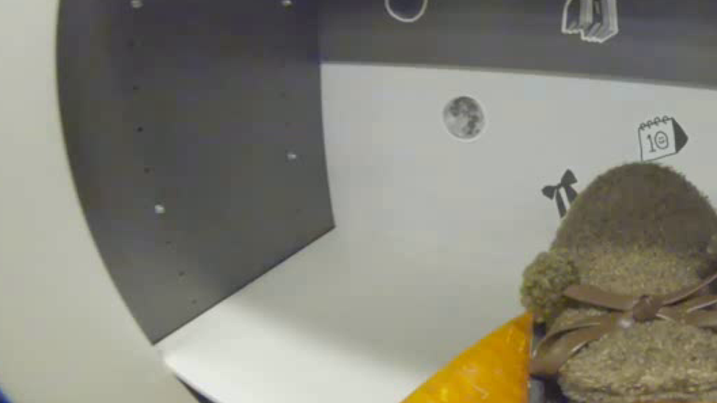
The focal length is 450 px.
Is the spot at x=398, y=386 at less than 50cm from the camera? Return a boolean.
true
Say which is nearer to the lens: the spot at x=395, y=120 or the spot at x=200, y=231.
the spot at x=200, y=231
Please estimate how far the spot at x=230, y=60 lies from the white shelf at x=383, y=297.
25.7cm
